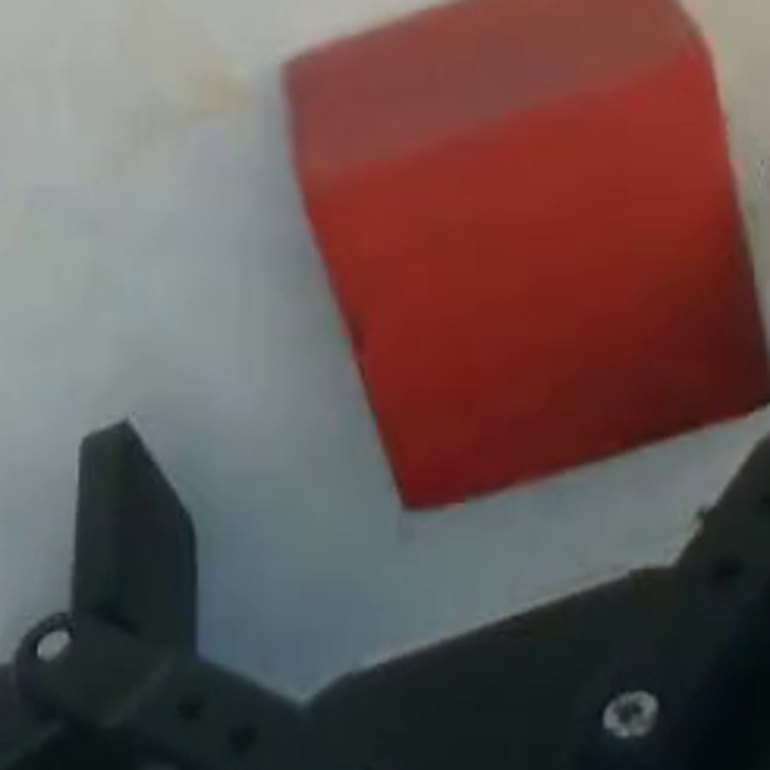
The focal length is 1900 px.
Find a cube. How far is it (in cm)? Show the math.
Pixel: (535, 218)
Opposite edges: (331, 288), (730, 163)
Size in the image = sqrt((730 - 331)^2 + (288 - 163)^2) = 418 px
Physical size ≈ 4.8 cm
Depth = focal length * physical size / size in the image = 1900 * 4.8 / 418 = 21.8 cm
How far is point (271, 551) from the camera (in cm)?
30.9
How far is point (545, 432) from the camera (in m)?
0.241
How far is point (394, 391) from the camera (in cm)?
23.8
